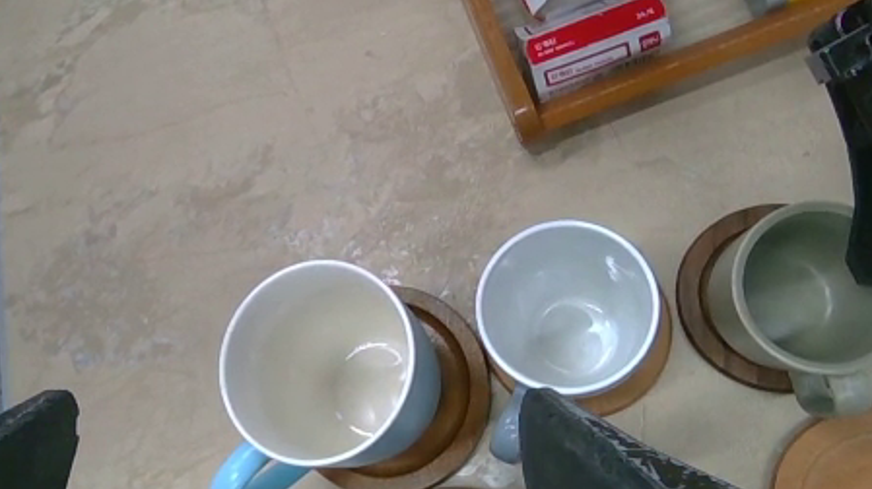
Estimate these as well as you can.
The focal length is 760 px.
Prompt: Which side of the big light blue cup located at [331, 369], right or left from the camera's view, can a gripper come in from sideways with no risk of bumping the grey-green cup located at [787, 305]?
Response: Left.

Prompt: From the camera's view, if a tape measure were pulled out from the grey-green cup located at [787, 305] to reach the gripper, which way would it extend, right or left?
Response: Left.

